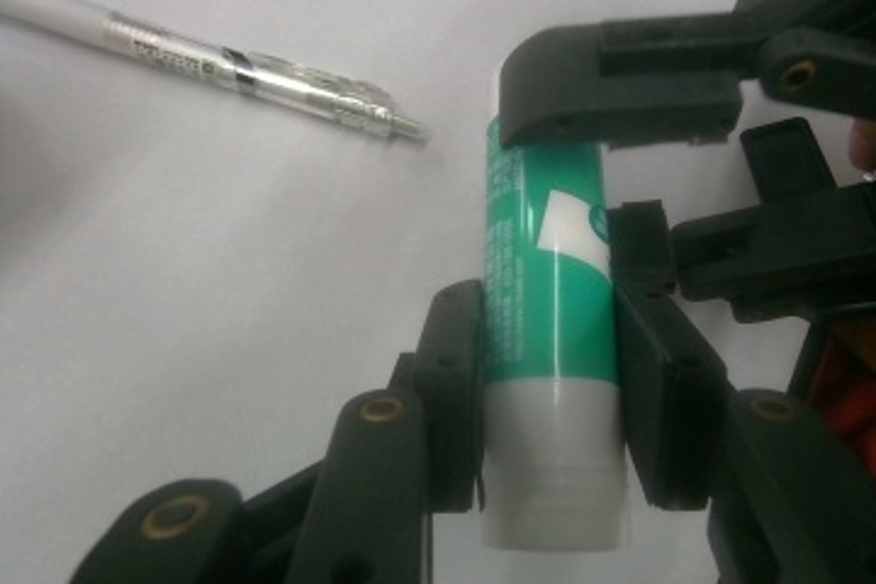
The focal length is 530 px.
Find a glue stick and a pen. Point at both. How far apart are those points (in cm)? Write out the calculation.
Glue stick: at (556, 456), depth ~ 7.5 cm
Pen: at (344, 100), depth ~ 17.0 cm
Difference in the image plane ~ 10.3 cm
Depth difference = 17.0 - 7.5 = 9.5 cm
Distance = sqrt(difference in the image plane**2 + depth difference**2) = sqrt(10.3**2 + 9.5**2) = 14.0 cm
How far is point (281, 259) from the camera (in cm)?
15.9
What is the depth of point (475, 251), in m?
0.18
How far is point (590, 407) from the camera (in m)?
0.08
